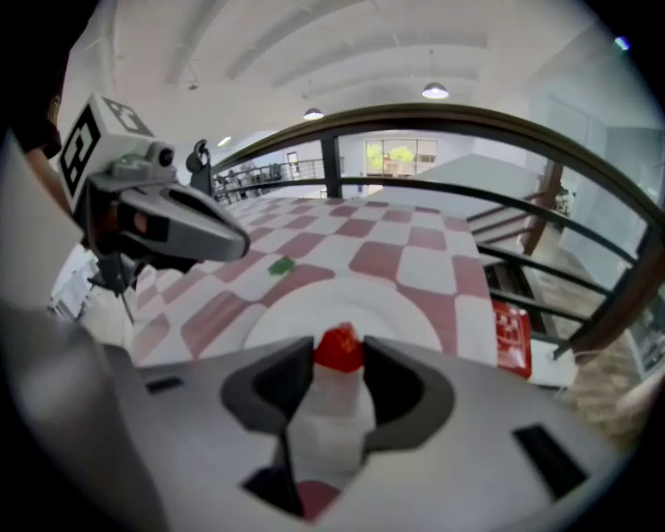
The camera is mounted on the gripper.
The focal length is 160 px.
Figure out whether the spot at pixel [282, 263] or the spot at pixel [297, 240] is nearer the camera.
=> The spot at pixel [282, 263] is the nearer one.
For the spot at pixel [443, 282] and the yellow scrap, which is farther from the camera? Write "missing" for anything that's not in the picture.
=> missing
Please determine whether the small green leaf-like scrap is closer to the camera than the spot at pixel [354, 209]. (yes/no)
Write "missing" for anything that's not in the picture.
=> Yes
